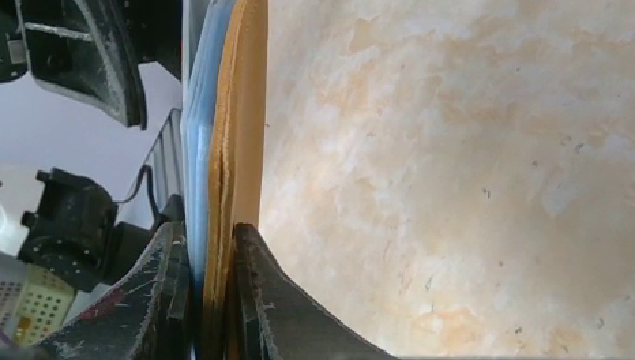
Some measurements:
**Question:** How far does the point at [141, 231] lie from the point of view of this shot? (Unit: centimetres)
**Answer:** Roughly 55.6 cm.

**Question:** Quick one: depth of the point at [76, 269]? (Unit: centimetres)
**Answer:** Roughly 49.8 cm.

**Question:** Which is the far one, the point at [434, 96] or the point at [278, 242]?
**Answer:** The point at [278, 242].

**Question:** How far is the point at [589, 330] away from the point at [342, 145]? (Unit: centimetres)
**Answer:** Roughly 20.6 cm.

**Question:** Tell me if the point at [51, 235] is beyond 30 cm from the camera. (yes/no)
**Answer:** Yes.

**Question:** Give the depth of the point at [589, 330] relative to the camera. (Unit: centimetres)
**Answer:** Roughly 21.4 cm.

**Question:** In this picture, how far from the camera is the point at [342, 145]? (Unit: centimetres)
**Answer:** Roughly 39.2 cm.

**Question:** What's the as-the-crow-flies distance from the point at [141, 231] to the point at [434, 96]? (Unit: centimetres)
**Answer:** Roughly 33.9 cm.

